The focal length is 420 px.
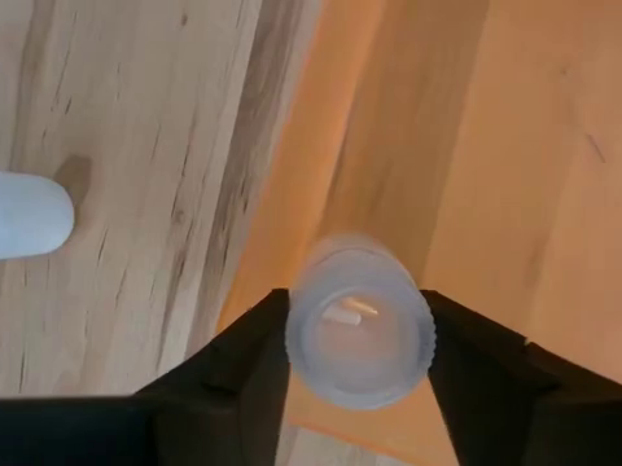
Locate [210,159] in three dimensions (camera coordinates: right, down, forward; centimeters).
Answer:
(-4.2, -3.1, 17.7)

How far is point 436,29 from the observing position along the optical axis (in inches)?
6.46

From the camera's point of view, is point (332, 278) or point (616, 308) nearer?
point (332, 278)

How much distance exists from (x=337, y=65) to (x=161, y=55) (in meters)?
0.075

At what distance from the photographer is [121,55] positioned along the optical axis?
0.180 metres

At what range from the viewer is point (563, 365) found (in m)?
0.065

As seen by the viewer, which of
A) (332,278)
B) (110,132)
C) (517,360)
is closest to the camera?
(517,360)

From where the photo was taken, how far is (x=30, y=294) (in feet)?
0.615

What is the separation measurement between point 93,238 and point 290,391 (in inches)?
4.23

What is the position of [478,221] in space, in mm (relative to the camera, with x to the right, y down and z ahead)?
(66, -4, 164)

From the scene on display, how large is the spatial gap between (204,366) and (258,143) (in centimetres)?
12.3

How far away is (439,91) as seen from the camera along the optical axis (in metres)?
0.165

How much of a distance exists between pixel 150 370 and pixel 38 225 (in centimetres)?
7.5

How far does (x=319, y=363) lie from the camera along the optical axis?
9.0cm

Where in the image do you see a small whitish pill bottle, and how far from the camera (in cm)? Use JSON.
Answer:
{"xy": [359, 322], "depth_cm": 9.4}

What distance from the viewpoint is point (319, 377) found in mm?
89

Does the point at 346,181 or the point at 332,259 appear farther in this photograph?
the point at 346,181

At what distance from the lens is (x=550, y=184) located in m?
0.161
